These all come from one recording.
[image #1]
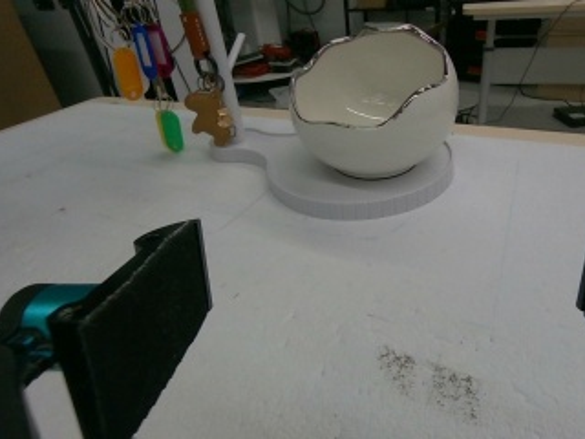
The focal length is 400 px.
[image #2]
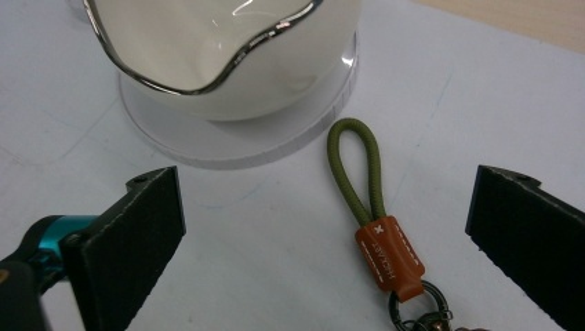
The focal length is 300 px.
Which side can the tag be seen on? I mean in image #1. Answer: Left.
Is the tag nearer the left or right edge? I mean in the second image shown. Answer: Right.
